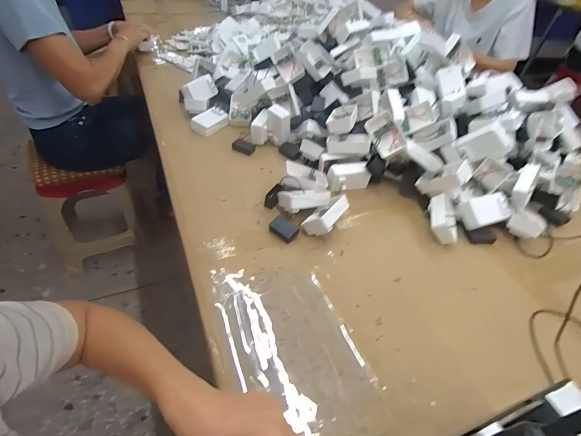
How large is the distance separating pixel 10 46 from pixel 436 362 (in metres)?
1.11

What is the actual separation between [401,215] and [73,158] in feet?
3.38

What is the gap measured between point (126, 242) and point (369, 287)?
3.756 ft

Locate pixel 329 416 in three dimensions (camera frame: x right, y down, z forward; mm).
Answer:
(46, 235, 384)

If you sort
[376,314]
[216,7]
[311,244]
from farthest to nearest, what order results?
[216,7] → [311,244] → [376,314]

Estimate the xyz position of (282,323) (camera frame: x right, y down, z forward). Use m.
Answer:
(-0.012, 0.150, 0.461)

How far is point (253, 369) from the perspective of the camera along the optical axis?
41.4 centimetres

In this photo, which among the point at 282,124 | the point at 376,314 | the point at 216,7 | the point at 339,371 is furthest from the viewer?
the point at 216,7

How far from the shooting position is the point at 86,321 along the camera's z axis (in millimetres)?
385

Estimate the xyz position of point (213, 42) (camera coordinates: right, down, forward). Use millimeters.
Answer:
(-271, -612, 1138)

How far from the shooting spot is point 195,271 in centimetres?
50.6

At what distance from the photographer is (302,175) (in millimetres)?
666

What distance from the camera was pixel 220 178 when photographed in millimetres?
677

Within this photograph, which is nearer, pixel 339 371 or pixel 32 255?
pixel 339 371

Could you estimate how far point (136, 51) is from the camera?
1.05m

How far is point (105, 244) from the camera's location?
1.33 meters

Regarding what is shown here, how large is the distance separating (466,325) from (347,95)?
0.55 metres

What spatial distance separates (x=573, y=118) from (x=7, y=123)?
2.32m

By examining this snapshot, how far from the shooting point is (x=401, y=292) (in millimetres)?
527

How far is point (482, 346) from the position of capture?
1.557 feet

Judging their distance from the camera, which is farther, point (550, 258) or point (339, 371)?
point (550, 258)

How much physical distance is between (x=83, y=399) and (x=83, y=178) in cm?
71.3

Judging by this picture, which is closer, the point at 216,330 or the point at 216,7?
the point at 216,330
